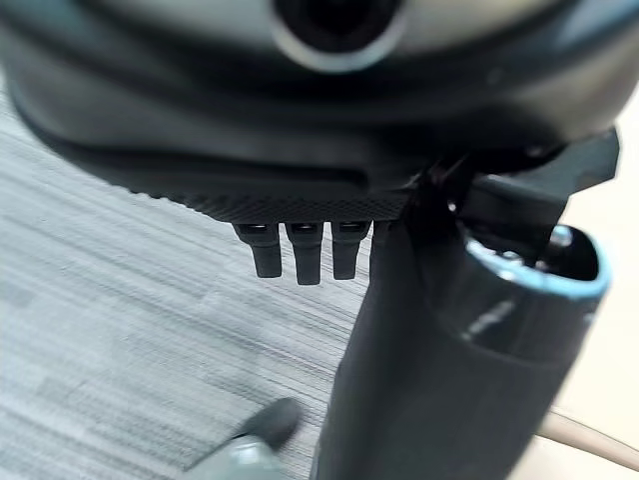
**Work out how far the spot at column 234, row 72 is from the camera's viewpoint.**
Approximately 1.8 inches.

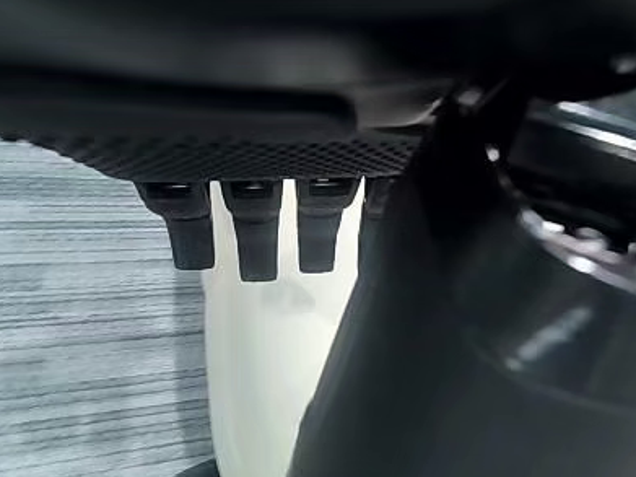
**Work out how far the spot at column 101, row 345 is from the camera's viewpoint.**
Approximately 24.2 inches.

